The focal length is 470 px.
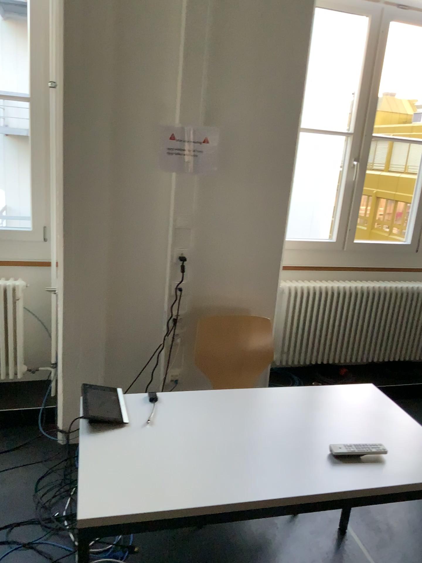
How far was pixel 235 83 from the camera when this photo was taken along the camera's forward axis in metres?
2.33

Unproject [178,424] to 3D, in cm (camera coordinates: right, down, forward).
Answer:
(-11, 49, 155)

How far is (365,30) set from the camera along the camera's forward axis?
3.00 metres

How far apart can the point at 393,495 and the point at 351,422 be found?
31 cm

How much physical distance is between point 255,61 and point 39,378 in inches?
87.3

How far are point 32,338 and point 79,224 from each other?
100 centimetres

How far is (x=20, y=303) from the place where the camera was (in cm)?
273

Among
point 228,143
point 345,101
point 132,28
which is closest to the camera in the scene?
point 132,28

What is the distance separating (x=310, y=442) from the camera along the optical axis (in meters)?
1.52

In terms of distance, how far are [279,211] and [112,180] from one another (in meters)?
0.90

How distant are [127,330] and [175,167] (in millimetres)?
903

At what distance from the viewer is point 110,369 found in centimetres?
256

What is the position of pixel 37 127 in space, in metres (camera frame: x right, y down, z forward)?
(-0.97, -0.83, 2.62)

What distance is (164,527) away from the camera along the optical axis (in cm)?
168

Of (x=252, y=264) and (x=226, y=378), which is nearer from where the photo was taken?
(x=226, y=378)

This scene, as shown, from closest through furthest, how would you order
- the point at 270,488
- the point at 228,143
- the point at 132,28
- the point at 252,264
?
1. the point at 270,488
2. the point at 132,28
3. the point at 228,143
4. the point at 252,264

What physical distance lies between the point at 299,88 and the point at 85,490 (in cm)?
207

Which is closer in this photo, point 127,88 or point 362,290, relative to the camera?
point 127,88

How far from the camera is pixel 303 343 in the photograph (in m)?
3.32

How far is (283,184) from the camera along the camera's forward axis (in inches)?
99.1

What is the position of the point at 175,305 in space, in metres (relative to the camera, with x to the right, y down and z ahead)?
(-0.18, 0.16, 2.49)

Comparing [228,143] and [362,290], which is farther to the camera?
[362,290]

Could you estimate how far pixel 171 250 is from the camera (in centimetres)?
244
